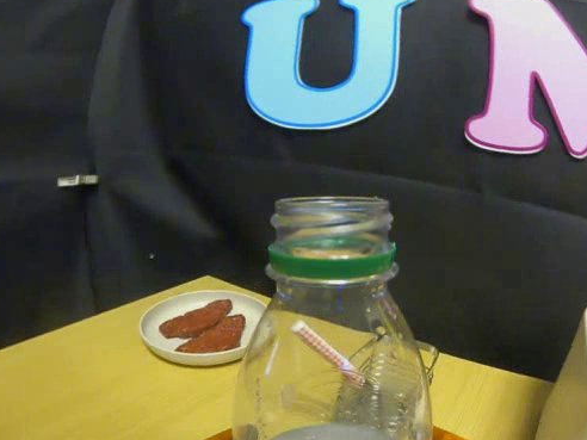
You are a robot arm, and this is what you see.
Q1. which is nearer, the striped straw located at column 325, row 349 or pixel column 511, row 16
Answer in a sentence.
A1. Of the striped straw located at column 325, row 349 and pixel column 511, row 16, the lower depth value goes to the striped straw located at column 325, row 349.

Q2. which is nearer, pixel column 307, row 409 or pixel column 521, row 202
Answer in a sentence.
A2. Of pixel column 307, row 409 and pixel column 521, row 202, the lower depth value goes to pixel column 307, row 409.

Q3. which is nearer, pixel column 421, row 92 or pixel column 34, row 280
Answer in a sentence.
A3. Of pixel column 421, row 92 and pixel column 34, row 280, the lower depth value goes to pixel column 421, row 92.

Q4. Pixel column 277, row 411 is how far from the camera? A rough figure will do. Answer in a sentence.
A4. Along the camera's viewing axis, pixel column 277, row 411 is 4 in out.

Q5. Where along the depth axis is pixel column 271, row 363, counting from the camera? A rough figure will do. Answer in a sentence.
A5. Judging by eye, pixel column 271, row 363 is 4 in from the camera.

